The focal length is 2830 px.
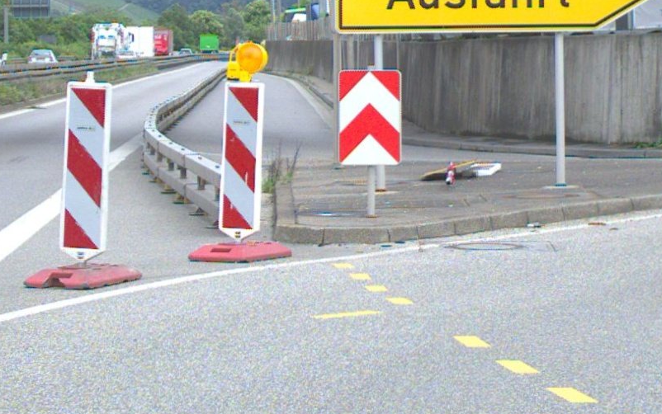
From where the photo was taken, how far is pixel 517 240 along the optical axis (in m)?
22.5

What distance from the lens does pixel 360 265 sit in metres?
19.5

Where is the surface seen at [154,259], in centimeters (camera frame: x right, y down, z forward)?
(-126, 37, 2018)

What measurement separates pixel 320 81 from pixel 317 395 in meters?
7.63

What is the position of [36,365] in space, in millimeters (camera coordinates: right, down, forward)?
(-1417, 759, 13624)

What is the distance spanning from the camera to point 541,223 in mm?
23268

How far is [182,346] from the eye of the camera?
47.2 ft

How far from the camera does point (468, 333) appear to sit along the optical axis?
1525 cm

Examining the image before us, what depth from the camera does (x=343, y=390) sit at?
1273 cm

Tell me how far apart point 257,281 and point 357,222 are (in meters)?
4.24

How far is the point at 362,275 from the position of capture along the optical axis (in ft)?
61.7

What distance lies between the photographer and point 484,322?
625 inches

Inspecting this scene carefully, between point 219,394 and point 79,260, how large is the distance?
25.3ft

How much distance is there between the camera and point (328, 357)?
1407 cm

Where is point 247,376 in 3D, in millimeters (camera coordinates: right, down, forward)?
(-390, 781, 13146)

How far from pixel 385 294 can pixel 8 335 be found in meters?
3.29
